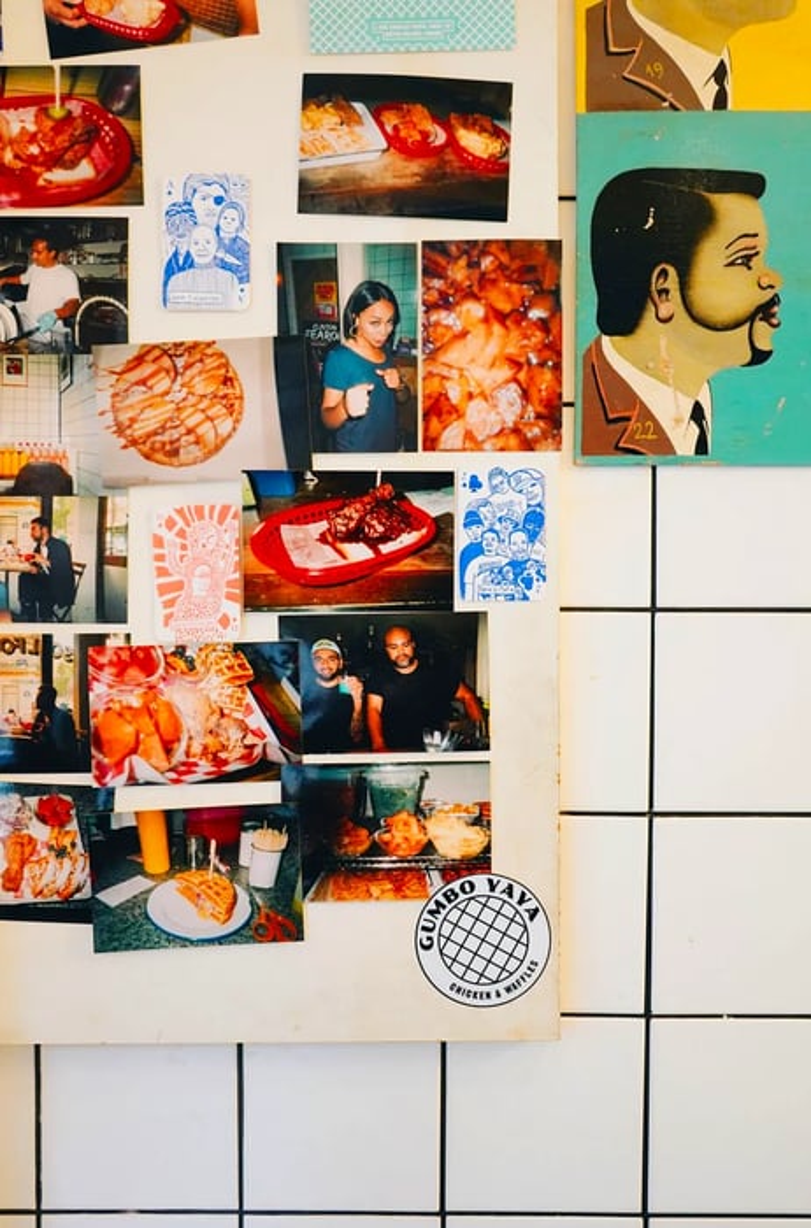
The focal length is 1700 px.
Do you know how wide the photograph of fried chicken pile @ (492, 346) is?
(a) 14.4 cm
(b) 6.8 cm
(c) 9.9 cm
c
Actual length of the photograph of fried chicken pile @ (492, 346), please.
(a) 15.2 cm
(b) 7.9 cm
a
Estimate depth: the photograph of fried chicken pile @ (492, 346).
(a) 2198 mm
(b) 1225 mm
b
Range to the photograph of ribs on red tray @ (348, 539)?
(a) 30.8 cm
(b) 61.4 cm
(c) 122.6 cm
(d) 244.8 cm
c
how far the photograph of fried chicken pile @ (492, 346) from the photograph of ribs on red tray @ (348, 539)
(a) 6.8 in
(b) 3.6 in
a
